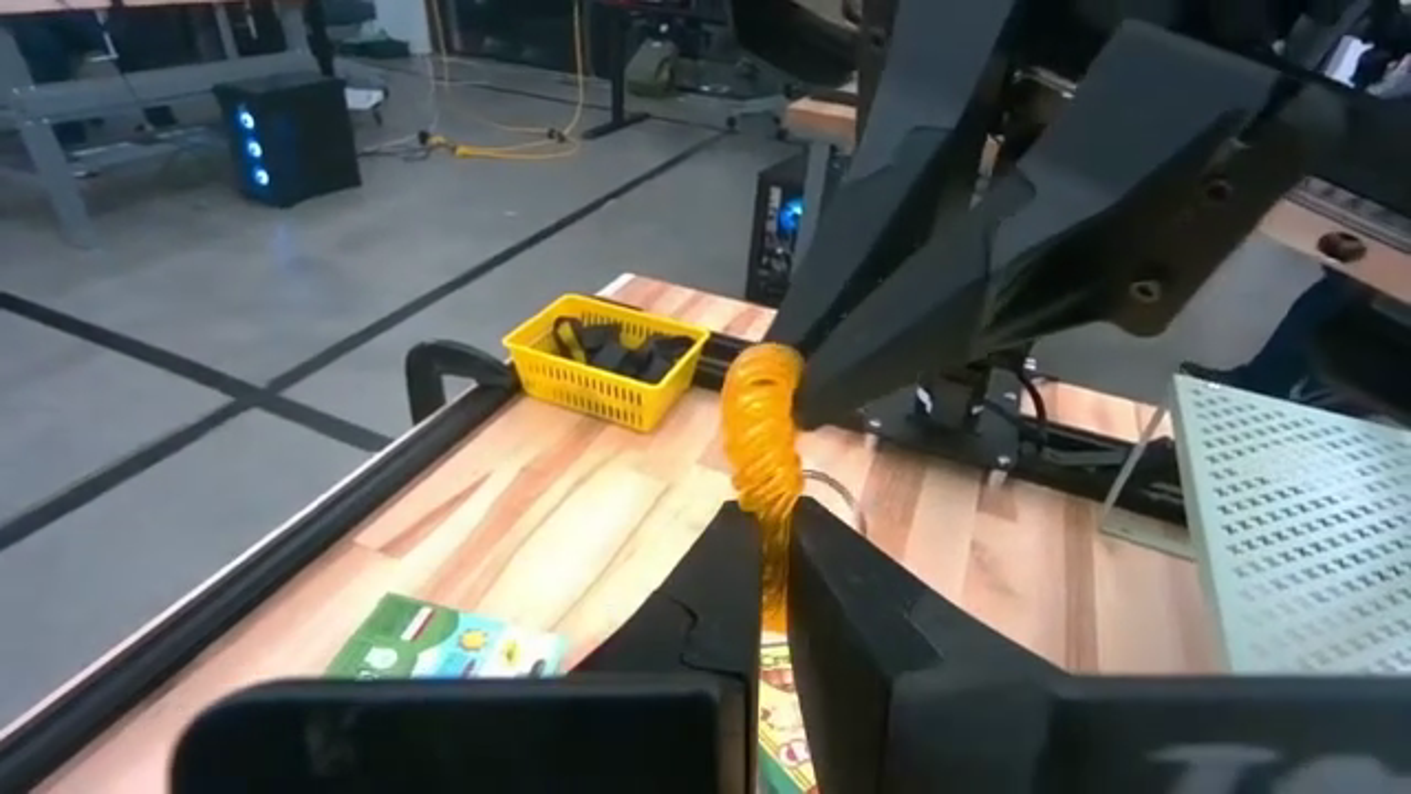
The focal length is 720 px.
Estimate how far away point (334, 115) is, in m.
3.219
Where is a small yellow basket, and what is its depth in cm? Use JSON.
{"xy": [569, 384], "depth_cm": 61.5}
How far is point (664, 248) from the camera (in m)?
3.072
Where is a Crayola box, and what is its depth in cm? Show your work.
Pixel: (419, 640)
Edges: (353, 636), (556, 636)
Size in the image = 556 − 353 = 203 px
True size ≈ 11.1 cm
Depth = focal length × true size / size in the image = 720 × 11.1 / 203 = 39.4 cm
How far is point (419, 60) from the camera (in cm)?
520.7
